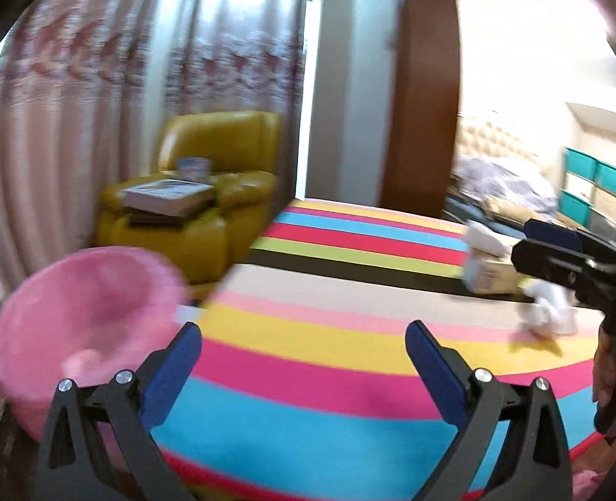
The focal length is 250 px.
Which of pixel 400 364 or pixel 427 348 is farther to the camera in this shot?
pixel 400 364

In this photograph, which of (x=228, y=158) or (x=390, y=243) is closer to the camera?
(x=390, y=243)

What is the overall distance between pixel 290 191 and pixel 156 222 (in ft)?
3.571

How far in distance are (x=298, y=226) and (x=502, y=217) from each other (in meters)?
1.438

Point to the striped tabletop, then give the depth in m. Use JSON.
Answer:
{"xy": [325, 352], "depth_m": 0.200}

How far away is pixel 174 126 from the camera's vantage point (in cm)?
136.0

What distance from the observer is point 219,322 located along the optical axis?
0.222 meters

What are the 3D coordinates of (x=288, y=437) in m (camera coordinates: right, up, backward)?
(-0.012, -0.123, -0.128)

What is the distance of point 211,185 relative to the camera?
1.296m

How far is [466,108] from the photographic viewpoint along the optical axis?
1.653 meters

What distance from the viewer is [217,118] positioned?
4.454 feet

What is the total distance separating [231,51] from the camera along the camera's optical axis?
1.337 m

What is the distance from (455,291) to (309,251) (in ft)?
0.724

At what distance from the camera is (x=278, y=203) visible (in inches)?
72.91

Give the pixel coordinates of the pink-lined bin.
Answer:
(80,312)

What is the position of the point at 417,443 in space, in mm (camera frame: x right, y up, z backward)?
(77, -134, -121)

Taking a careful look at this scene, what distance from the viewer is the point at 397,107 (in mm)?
688

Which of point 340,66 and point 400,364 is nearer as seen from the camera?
point 400,364

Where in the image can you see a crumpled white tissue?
(552, 316)

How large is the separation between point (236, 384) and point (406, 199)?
2.720ft
